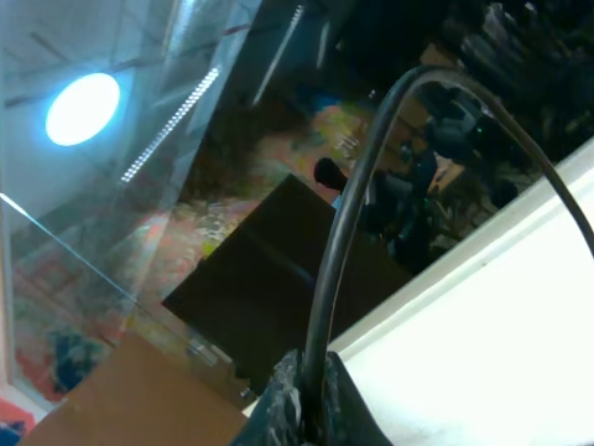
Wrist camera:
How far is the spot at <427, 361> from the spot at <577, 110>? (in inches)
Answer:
Approximately 63.6 in
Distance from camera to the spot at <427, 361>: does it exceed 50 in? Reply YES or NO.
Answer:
NO
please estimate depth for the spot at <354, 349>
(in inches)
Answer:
Approximately 30.2 in
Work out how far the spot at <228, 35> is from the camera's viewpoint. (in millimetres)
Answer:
Approximately 2969 mm
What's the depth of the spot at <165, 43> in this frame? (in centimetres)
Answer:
Approximately 233.7 cm
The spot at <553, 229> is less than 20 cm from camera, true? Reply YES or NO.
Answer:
NO
